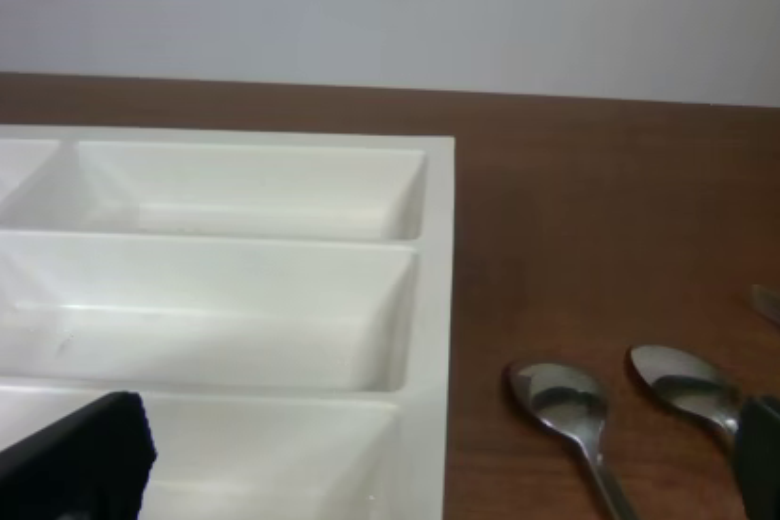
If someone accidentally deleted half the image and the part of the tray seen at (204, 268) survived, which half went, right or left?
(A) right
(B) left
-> (A) right
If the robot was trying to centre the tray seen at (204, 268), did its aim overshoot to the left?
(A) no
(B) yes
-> (A) no
